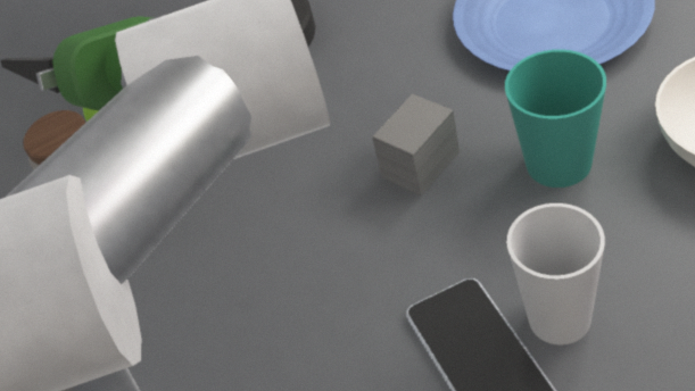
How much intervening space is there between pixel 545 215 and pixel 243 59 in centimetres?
31.7

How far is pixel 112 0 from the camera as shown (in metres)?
1.330

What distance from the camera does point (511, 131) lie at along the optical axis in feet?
3.445

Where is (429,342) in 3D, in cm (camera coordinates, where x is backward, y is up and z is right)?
(-89.7, -12.9, 7.1)

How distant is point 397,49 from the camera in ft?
3.813

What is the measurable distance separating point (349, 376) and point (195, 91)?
0.365 metres

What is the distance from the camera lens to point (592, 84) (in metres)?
0.953

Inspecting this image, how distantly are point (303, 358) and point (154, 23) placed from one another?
0.369m

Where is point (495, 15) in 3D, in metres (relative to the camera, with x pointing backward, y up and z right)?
(-1.161, 0.204, 0.167)

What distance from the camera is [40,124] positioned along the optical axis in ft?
3.322

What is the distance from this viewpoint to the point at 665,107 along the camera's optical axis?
98.8 centimetres

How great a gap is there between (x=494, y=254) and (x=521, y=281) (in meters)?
0.131

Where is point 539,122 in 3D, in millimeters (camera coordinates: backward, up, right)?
(-911, 65, 170)

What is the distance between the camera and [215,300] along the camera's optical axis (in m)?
0.979

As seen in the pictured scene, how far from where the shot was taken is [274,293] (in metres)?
0.972

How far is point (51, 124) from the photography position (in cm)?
100.9
